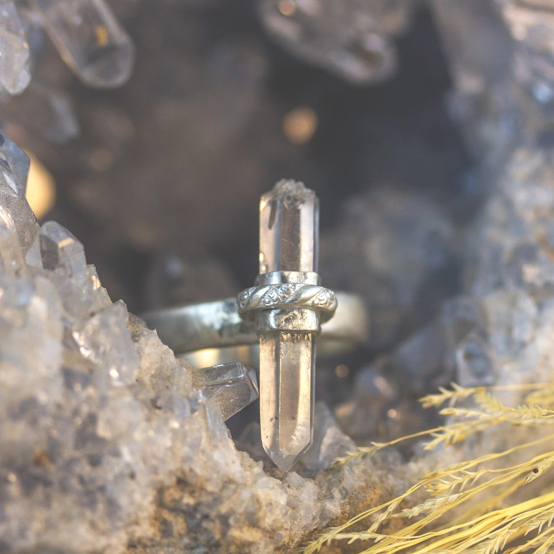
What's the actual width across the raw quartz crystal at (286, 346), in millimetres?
5 millimetres

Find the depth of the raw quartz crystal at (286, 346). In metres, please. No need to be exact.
0.07 metres

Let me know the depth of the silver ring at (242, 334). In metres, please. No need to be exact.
0.08 metres

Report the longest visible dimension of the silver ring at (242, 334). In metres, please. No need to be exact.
0.02 metres

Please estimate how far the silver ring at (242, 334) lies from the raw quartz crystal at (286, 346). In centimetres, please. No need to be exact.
1 centimetre

